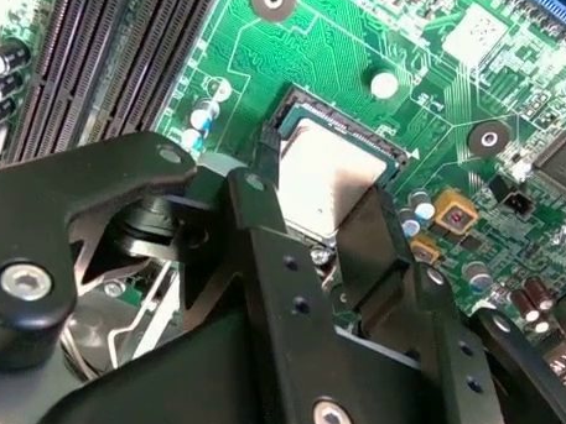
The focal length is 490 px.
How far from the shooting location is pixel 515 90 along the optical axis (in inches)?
5.51

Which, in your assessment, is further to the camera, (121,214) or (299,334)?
(121,214)

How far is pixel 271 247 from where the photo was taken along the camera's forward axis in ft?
0.301

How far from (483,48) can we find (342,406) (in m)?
0.109

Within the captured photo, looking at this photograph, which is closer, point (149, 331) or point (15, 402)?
point (15, 402)

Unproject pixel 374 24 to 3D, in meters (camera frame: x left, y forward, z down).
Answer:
(-0.024, 0.132, -0.050)

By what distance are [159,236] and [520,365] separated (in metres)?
0.084

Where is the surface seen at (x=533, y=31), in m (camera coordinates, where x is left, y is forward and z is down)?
(-0.066, 0.131, -0.048)

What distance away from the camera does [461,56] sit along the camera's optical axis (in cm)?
13.6

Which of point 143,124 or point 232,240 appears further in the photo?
point 143,124

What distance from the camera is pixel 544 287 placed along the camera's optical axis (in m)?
0.168

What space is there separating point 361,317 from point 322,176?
4.6cm

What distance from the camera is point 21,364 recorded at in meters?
0.064

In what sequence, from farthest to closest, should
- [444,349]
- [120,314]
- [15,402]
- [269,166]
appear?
1. [120,314]
2. [269,166]
3. [444,349]
4. [15,402]

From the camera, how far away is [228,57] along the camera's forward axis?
0.456 feet

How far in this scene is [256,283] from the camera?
0.082 m

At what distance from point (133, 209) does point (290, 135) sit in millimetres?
59

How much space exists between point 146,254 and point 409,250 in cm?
6.7

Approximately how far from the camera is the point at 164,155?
10.8cm

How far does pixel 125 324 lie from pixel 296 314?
0.149 metres

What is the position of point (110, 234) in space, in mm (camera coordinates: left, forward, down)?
(36, 102, 5)

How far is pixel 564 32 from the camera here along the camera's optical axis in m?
0.131

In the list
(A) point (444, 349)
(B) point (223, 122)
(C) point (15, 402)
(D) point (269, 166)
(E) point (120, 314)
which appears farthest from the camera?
(E) point (120, 314)
